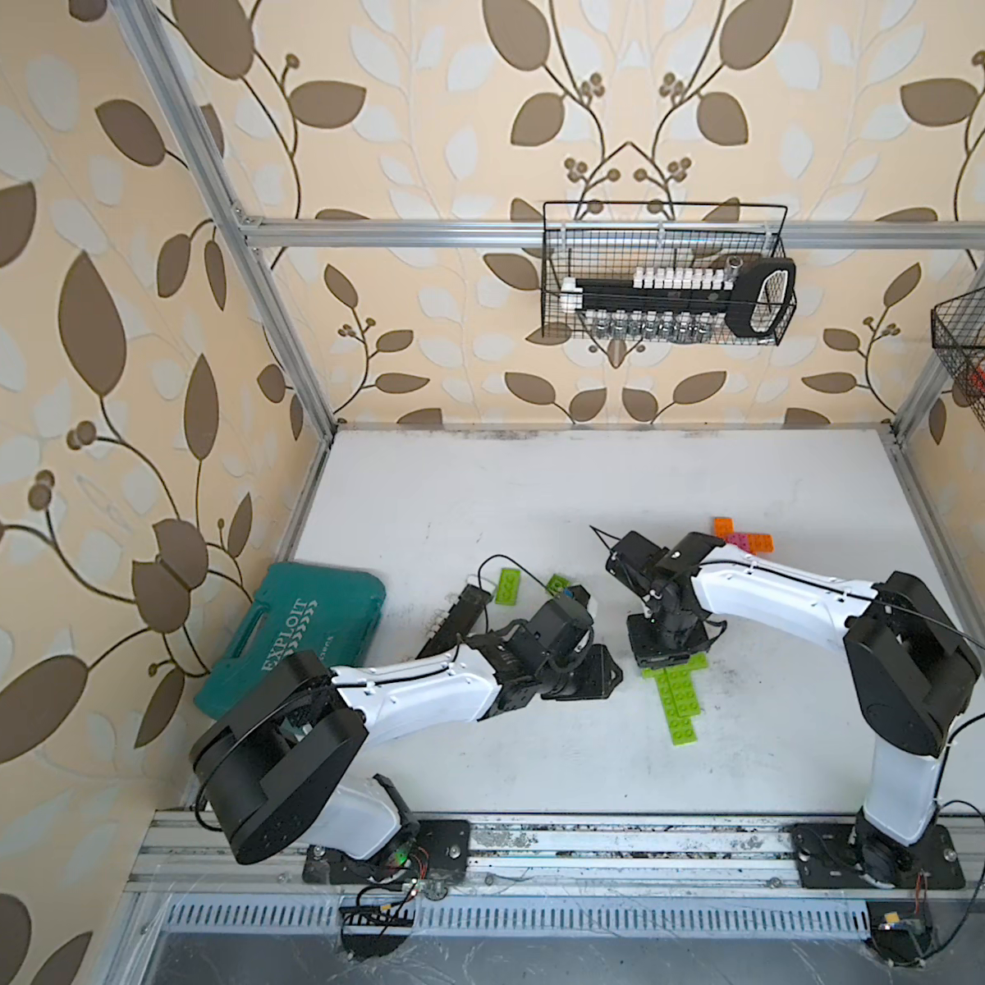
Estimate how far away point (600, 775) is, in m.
0.824
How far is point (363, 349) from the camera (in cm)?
112.2
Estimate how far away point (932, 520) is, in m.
1.140
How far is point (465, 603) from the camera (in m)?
0.971
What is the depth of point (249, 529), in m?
1.012
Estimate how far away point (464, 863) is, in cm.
74.7
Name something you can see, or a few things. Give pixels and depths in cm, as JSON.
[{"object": "aluminium front rail", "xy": [510, 859], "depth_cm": 76.6}]
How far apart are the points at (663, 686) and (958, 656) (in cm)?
45.1
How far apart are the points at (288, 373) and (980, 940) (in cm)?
132.0
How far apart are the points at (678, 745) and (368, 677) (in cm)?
50.1
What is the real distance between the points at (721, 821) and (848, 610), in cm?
42.4
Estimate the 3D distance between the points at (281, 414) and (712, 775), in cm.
97.7
